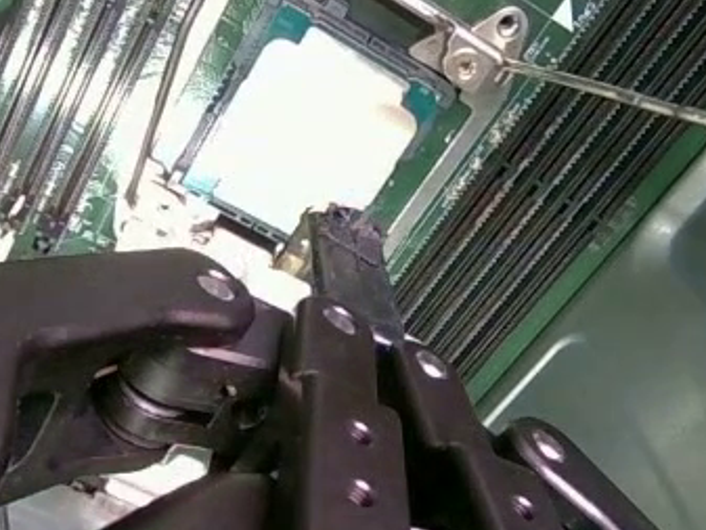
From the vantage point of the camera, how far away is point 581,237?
0.231m

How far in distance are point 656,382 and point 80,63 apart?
6.24 inches

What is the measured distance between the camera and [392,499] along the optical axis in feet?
0.281

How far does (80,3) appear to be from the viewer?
0.192 m

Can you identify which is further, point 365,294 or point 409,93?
point 409,93

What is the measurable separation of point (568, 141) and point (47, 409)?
0.161 m

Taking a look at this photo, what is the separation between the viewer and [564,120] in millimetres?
217

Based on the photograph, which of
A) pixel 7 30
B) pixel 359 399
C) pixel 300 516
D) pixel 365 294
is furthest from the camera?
pixel 7 30

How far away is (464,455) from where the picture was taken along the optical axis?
0.103m

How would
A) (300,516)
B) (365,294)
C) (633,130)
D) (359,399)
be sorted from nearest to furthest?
(300,516) → (359,399) → (365,294) → (633,130)

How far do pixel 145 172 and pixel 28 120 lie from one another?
0.032 m

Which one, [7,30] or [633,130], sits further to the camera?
[633,130]

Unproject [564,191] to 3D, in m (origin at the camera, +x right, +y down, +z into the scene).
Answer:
(0.055, -0.019, 0.225)

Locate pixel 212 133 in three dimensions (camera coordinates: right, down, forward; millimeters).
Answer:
(-35, -33, 205)

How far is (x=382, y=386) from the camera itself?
0.402ft

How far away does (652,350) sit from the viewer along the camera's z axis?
212mm

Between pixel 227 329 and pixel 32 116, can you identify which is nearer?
pixel 227 329

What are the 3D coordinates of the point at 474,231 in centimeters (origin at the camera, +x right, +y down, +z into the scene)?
(3.2, -0.9, 23.0)

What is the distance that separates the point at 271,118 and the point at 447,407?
10.8 cm

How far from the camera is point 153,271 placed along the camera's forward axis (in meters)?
0.109

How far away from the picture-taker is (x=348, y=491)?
83 millimetres

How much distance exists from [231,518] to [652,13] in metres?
0.171

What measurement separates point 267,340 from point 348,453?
3.3cm
